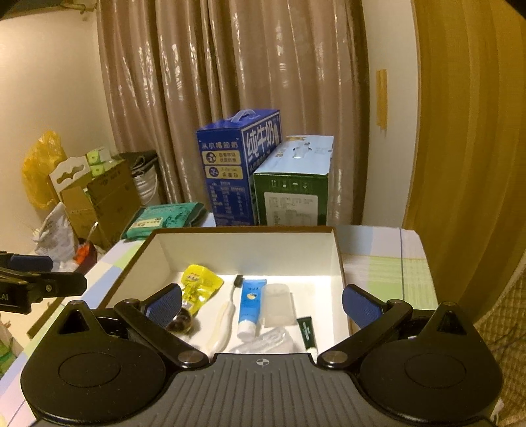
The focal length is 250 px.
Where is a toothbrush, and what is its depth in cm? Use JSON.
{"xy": [220, 337], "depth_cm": 37.0}
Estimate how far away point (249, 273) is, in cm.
48.1
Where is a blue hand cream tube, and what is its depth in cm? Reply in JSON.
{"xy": [251, 292], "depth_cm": 43.8}
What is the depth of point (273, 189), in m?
0.412
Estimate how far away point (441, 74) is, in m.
0.333
